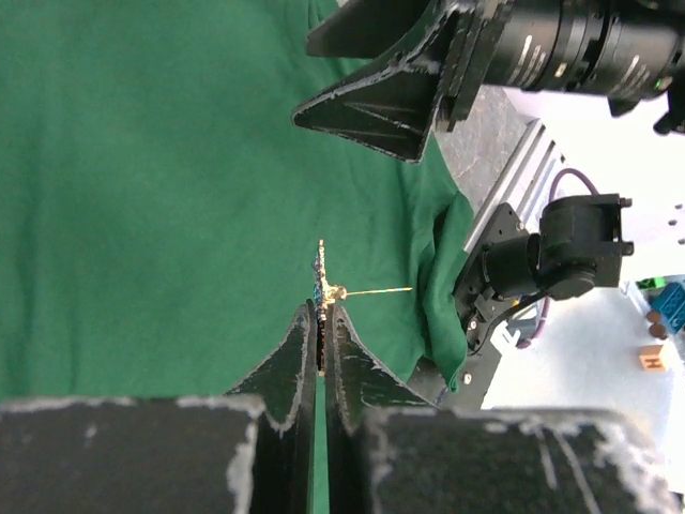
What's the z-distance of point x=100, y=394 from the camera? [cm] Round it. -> 27
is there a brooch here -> Yes
